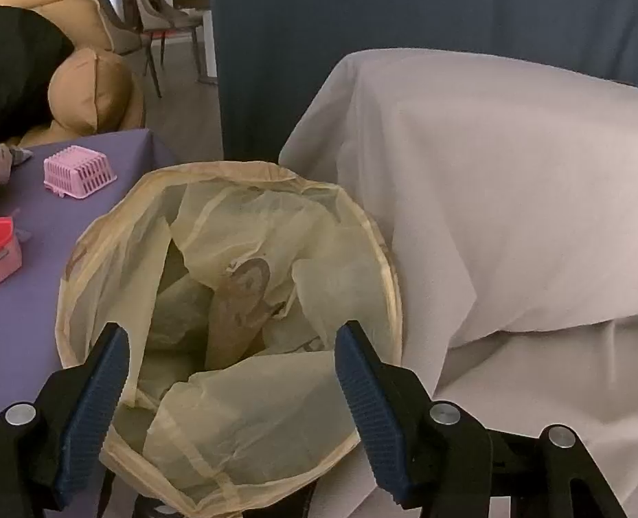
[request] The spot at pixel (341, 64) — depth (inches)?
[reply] 18.6 in
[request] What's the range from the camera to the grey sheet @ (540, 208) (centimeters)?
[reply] 30.2 cm
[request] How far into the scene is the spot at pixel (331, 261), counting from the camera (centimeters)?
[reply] 32.2 cm
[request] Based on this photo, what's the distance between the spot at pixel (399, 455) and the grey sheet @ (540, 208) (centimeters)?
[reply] 28.5 cm
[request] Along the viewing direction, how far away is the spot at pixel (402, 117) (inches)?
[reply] 10.9 in
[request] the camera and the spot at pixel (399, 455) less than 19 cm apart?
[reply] yes
